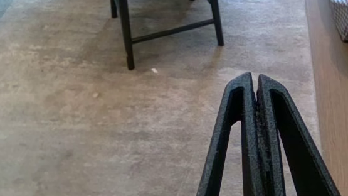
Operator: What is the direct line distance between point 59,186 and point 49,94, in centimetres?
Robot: 43.6 centimetres.
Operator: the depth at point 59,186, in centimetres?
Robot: 136.6 centimetres.
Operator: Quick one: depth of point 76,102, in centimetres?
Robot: 161.2 centimetres.
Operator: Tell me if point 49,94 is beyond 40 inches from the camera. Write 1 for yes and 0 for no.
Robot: 1
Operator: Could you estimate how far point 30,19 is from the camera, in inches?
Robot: 79.0 inches.
